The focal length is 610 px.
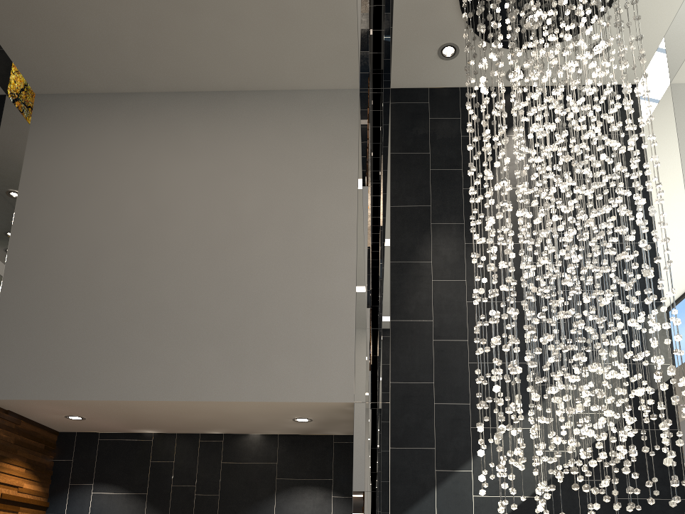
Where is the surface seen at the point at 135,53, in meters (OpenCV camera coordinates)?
(-1.88, -1.78, 6.17)

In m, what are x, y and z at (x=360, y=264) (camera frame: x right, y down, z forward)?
(0.16, 0.08, 5.58)

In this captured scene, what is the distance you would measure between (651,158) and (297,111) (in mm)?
3269

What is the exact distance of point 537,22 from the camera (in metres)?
5.77

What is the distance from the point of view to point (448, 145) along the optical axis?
6.12m

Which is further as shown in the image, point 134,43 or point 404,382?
point 134,43

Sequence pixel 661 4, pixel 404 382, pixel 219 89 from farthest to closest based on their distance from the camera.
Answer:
1. pixel 219 89
2. pixel 661 4
3. pixel 404 382

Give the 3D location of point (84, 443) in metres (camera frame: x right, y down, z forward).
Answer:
(-2.72, 1.93, 6.20)

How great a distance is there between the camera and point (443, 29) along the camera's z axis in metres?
5.86

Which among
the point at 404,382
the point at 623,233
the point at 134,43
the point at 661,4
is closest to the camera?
the point at 623,233

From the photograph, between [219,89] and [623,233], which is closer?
[623,233]

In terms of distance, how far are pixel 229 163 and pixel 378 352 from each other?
7.68 ft

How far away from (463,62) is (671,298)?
2.82 m

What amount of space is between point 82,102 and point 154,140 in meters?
0.89

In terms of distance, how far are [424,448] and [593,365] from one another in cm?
173

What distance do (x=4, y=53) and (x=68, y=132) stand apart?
790mm

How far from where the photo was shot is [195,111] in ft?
21.1

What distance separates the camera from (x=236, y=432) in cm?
613

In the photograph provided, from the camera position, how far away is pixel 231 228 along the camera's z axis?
19.1ft

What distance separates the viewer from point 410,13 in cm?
573

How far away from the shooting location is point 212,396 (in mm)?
5059

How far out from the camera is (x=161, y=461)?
6.07 metres

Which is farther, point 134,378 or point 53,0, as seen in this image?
point 53,0
